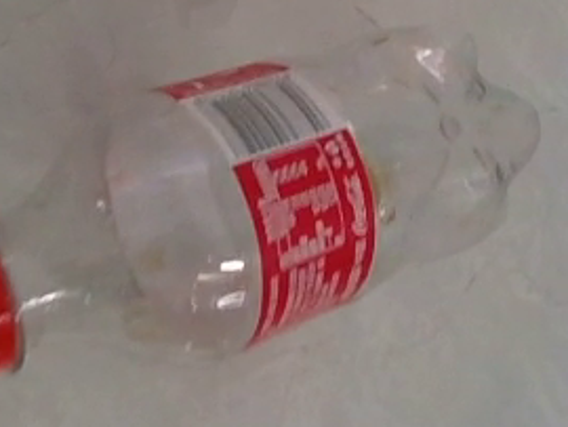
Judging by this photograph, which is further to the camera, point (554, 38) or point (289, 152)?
point (554, 38)

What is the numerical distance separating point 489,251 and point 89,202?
0.492 ft

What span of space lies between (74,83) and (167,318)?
0.253 feet

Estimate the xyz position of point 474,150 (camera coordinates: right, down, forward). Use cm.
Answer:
(4.9, -1.7, 22.0)

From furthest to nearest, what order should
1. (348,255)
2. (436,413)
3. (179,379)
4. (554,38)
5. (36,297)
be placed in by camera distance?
1. (554,38)
2. (436,413)
3. (179,379)
4. (348,255)
5. (36,297)

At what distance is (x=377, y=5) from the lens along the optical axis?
0.924 feet

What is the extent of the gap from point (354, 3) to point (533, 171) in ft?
0.29

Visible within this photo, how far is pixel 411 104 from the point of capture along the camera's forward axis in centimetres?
20.2

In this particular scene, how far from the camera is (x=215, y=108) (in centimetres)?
16.9

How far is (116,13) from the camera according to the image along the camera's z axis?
225mm

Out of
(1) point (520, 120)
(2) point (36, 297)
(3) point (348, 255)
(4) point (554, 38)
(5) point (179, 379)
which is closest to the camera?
(2) point (36, 297)

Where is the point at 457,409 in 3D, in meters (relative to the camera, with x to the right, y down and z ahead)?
(0.050, 0.056, 0.256)

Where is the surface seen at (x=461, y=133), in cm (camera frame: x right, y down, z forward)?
(4.5, -2.1, 21.6)

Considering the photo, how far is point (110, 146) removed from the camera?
178 mm

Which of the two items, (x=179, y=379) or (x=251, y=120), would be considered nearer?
(x=251, y=120)

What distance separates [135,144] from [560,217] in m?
0.19

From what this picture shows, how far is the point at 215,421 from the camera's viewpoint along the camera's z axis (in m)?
0.21

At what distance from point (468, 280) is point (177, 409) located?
10.8 cm

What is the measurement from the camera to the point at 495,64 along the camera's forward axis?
30.6cm

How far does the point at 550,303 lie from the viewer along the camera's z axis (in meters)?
0.29

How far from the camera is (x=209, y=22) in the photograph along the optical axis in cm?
24.2

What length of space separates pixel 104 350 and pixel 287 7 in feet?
0.40

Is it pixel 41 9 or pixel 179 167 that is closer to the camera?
pixel 179 167
